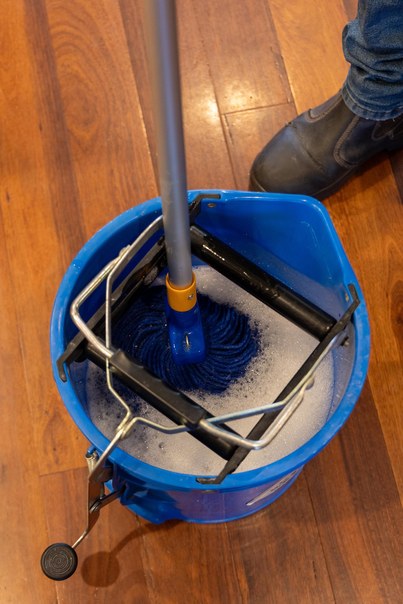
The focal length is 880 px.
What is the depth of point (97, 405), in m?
0.982
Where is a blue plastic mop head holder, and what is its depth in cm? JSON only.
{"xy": [185, 334], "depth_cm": 93.7}
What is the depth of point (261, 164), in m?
1.173
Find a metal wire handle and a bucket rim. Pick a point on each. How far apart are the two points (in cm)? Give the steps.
Metal wire handle: pixel (210, 421), depth ~ 74.8 cm
Bucket rim: pixel (239, 476), depth ~ 80.5 cm
Difference in the image plane ~ 6.4 cm
Depth difference = 80.5 - 74.8 = 5.7 cm
Total distance = sqrt(difference in the image plane**2 + depth difference**2) = sqrt(6.4**2 + 5.7**2) = 8.6 cm
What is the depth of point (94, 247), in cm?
90.3
